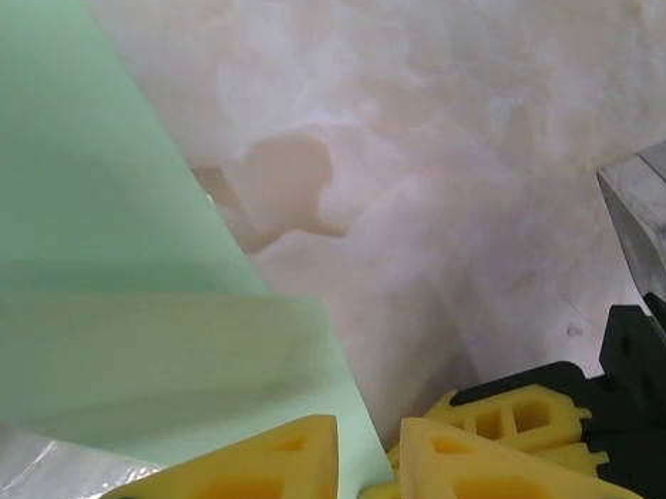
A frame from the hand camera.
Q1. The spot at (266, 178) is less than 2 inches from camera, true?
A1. no

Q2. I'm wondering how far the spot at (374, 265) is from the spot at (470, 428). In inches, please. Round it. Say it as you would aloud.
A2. two inches

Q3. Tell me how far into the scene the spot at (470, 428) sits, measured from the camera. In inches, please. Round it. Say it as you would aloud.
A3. six inches

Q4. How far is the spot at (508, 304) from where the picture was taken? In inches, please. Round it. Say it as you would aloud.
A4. eight inches

